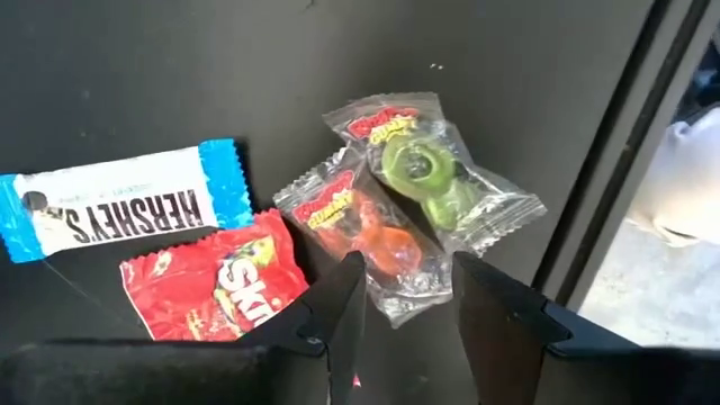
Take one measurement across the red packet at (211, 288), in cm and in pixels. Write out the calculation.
Physical size ≈ 6.6 cm
Opposite edges: (139, 314), (295, 259)
Apparent size = sqrt((295 - 139)^2 + (314 - 259)^2) = 165 px
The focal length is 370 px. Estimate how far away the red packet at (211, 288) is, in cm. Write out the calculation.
Distance = focal length * physical size / apparent size = 370 * 6.6 / 165 = 14.8 cm
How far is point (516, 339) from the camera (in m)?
0.07
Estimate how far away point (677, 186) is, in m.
0.15
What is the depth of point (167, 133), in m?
0.13
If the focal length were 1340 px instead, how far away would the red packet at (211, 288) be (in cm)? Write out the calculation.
Distance = focal length * physical size / apparent size = 1340 * 6.6 / 165 = 53.6 cm
